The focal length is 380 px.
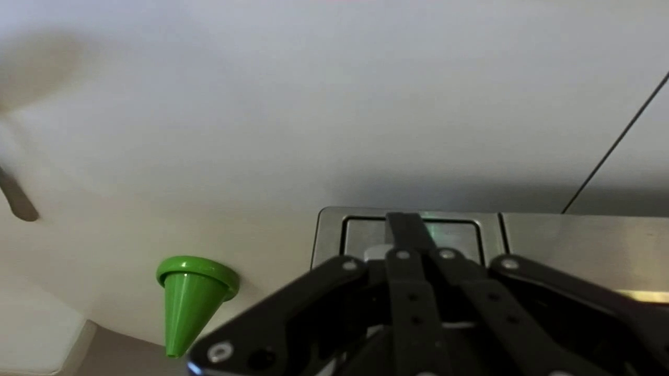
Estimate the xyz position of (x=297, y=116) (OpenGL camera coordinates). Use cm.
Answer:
(-1.9, 3.6, -18.4)

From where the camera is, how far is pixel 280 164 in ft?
0.700

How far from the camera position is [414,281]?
0.105 meters

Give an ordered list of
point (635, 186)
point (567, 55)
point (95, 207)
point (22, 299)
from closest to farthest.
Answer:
point (567, 55)
point (635, 186)
point (95, 207)
point (22, 299)

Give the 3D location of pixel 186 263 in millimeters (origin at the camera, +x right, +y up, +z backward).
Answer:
(-122, -60, -311)

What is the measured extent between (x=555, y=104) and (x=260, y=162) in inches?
5.75

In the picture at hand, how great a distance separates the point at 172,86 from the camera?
17.7 cm

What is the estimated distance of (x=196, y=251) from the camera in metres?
0.306

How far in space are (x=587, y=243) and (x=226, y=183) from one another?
0.191 meters

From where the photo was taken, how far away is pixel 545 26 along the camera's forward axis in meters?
0.138

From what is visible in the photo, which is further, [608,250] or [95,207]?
[95,207]

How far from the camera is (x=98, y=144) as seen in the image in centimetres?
21.5

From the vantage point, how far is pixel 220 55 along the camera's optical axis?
6.36 inches

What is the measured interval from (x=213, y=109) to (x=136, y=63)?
37 mm

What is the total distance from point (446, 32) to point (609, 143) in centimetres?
10.0

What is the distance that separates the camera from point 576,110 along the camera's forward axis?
166mm

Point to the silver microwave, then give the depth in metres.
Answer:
[575, 240], 0.174 metres

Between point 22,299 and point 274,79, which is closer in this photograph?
point 274,79
